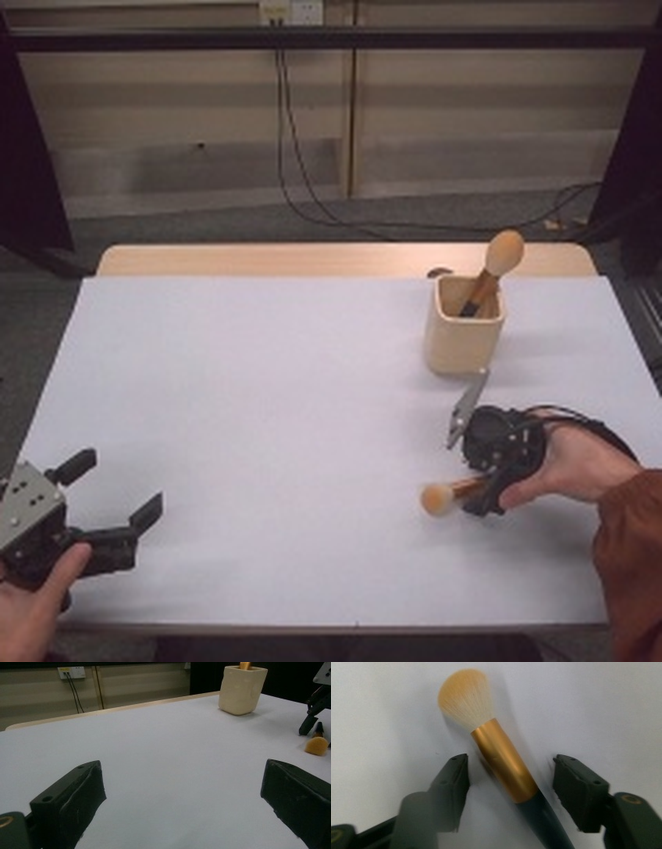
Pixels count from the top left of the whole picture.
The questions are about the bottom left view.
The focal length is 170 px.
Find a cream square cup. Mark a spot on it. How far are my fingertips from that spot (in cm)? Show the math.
Where the fingertips would meet: pixel (180, 767), depth ≈ 11.4 cm
Cream square cup: pixel (241, 688), depth ≈ 40.0 cm
Forward = object depth − fingertip depth = 40.0 − 11.4 = 28.6 cm
Right of the fingertips ≈ 17.1 cm
Down from the fingertips ≈ -16.7 cm
Straight-line distance = √(forward² + right² + down²) = √(28.6² + 17.1² + (-16.7)²) = 37.3 cm
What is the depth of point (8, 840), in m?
0.05
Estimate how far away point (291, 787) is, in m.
0.07
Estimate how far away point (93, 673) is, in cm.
129.3
